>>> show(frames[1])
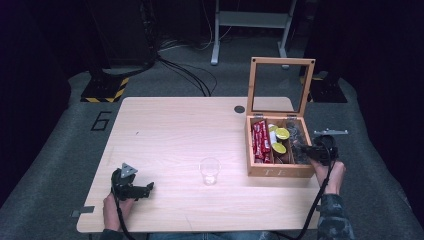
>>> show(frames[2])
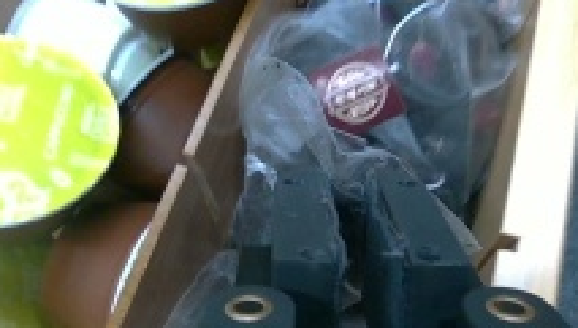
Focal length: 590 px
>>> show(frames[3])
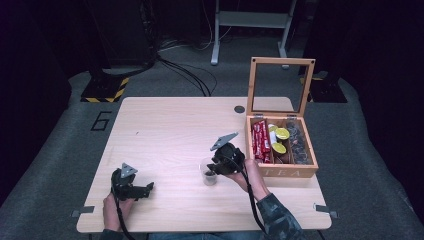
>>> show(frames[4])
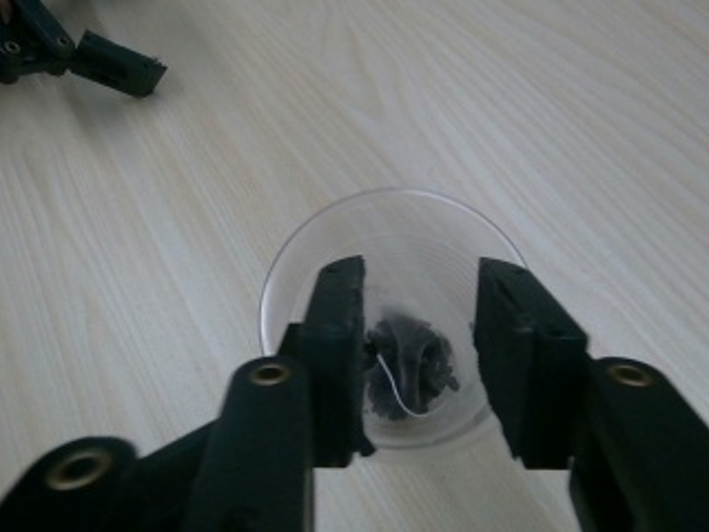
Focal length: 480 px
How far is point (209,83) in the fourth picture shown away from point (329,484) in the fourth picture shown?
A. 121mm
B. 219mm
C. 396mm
B.

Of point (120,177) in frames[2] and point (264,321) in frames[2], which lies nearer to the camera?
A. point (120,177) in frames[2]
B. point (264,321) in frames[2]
B.

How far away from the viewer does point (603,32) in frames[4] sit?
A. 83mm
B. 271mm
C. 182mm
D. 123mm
B.

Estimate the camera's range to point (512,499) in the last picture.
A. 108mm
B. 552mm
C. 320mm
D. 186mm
D.

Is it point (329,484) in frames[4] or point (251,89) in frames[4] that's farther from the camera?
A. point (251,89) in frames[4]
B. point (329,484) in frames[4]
A.

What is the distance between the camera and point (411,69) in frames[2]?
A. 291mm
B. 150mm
B.

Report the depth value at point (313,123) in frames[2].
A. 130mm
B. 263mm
A.

